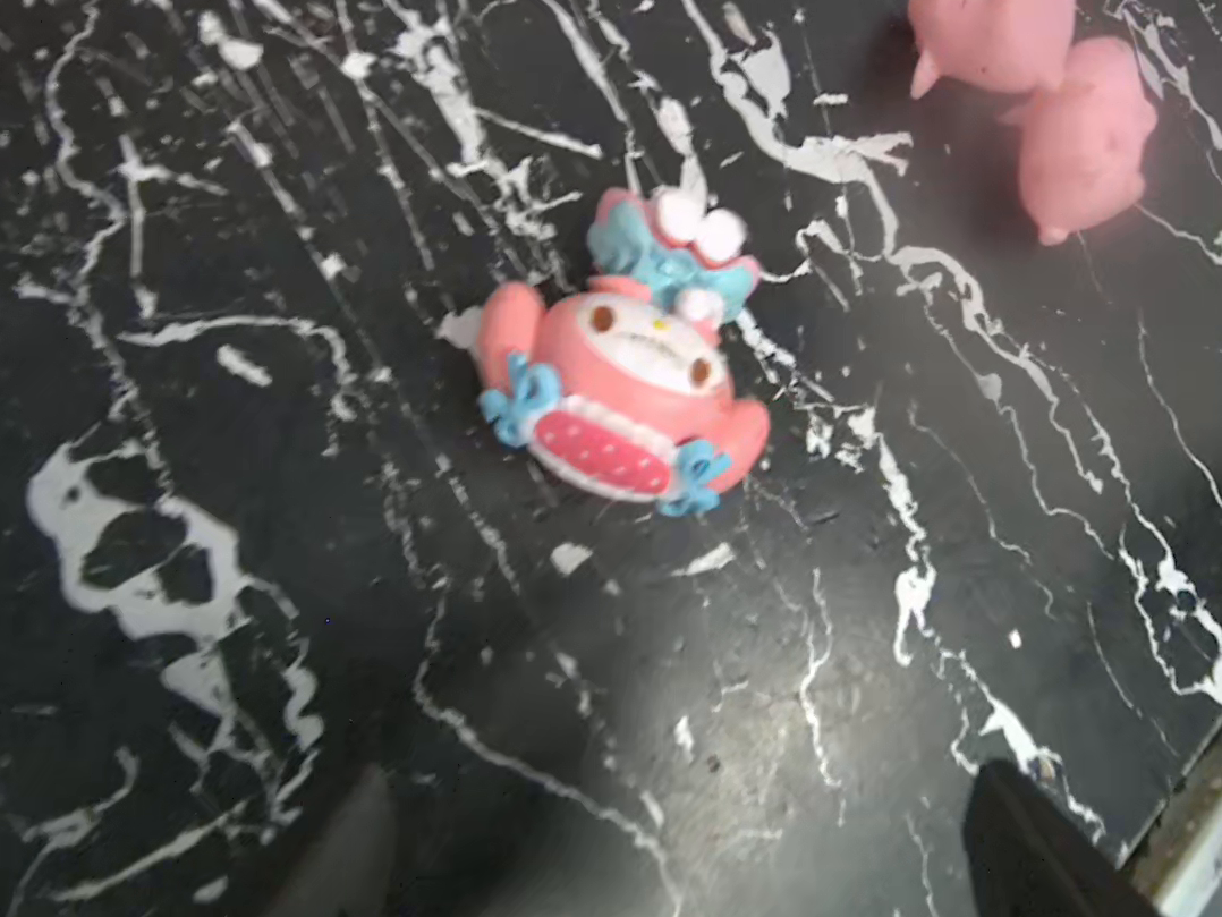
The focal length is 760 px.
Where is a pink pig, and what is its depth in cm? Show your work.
Position in the image: (991, 17)
Edge pixels: (915, 30), (1074, 30)
Span in pixels = 1074 - 915 = 159 px
Physical span ≈ 3.9 cm
Distance = focal length * physical span / span in pixels = 760 * 3.9 / 159 = 18.6 cm
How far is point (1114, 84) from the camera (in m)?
0.199
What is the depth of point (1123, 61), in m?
0.201
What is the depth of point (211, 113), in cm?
15.9
